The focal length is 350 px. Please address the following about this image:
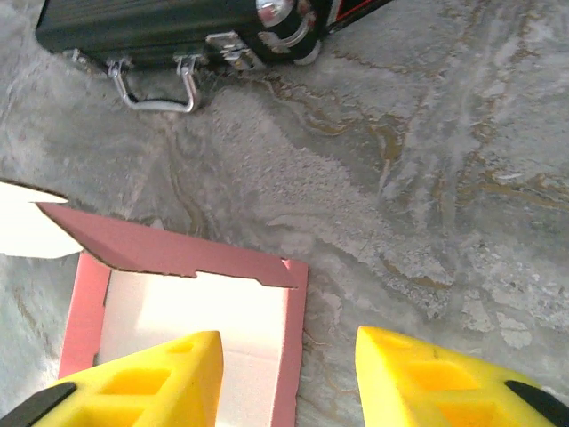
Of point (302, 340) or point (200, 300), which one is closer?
point (302, 340)

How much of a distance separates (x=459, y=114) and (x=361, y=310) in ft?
0.41

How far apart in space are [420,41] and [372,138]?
0.07m

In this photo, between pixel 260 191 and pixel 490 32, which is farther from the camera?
pixel 260 191

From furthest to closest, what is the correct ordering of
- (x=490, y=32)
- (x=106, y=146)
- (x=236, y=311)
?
1. (x=106, y=146)
2. (x=236, y=311)
3. (x=490, y=32)

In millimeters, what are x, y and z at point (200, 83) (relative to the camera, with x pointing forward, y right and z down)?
(304, -75, -115)

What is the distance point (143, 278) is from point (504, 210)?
262 millimetres

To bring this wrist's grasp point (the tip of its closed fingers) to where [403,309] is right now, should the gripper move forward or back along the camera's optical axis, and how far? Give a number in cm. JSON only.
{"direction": "forward", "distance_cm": 9.4}

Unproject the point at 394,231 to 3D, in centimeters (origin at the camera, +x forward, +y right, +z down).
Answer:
(19.8, 6.2, 1.0)

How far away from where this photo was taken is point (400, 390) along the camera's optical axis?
0.06m

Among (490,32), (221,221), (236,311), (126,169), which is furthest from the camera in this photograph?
(126,169)

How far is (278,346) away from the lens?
218 mm

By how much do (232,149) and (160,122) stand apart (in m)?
0.10

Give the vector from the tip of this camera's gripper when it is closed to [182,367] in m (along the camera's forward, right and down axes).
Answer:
(-0.023, -0.022, -0.004)

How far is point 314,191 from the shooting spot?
22.8 cm

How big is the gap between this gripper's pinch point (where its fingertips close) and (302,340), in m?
0.12

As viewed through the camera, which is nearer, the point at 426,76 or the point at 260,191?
the point at 426,76

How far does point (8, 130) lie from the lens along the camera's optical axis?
47.7cm

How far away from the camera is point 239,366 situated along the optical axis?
0.23m

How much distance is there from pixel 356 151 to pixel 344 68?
6.2cm

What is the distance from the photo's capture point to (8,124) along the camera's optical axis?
1.579 ft

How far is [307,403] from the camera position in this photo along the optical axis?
0.20 m

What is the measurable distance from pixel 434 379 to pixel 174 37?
0.869 ft

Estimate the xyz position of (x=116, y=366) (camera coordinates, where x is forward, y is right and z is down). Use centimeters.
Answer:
(7.1, -3.5, 3.1)

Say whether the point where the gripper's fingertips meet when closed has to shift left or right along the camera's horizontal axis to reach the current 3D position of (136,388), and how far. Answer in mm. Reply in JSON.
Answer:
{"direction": "left", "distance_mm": 33}

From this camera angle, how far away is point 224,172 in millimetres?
269

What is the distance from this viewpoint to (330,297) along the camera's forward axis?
0.21 metres
